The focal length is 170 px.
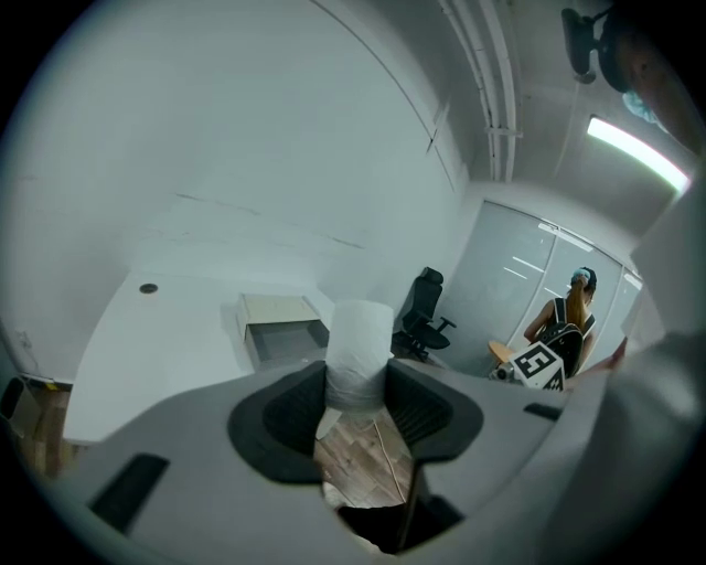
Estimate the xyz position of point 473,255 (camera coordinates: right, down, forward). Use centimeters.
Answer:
(158.9, -35.9, 194.1)

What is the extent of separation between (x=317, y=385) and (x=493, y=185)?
290.4 cm

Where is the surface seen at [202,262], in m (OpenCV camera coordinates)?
(-0.561, -0.074, 0.480)

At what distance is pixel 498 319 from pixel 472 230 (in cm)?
122.9

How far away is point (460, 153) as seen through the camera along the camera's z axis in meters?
1.44

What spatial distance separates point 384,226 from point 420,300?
1256 millimetres

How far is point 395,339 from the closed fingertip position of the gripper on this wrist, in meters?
2.33

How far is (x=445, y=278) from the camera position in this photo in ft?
7.16

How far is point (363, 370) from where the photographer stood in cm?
8.7

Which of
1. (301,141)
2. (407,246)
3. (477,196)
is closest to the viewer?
(301,141)

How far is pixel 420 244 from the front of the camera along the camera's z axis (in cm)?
161.6

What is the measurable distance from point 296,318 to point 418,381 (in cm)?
45.3

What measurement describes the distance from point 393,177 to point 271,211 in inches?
30.88

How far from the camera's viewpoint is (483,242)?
1.85 meters

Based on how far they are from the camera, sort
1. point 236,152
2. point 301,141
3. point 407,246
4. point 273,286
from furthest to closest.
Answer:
point 407,246
point 273,286
point 301,141
point 236,152

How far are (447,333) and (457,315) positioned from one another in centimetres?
30.1

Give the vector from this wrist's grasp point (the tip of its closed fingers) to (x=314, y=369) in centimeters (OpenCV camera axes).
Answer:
(-3.0, -0.6, -2.8)

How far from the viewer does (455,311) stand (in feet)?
6.78

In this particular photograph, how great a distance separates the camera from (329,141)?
0.59 metres

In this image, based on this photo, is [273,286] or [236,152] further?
[273,286]

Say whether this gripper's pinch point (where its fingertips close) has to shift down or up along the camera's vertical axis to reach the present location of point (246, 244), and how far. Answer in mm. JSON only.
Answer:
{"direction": "up", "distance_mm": 202}

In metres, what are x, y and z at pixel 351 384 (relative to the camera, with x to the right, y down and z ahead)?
(-0.002, 0.058, 0.085)

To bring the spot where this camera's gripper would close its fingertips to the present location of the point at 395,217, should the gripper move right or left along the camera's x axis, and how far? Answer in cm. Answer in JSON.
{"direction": "right", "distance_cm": 28.5}

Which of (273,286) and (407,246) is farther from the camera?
(407,246)

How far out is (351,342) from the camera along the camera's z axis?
9.4 centimetres

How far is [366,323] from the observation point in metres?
0.10
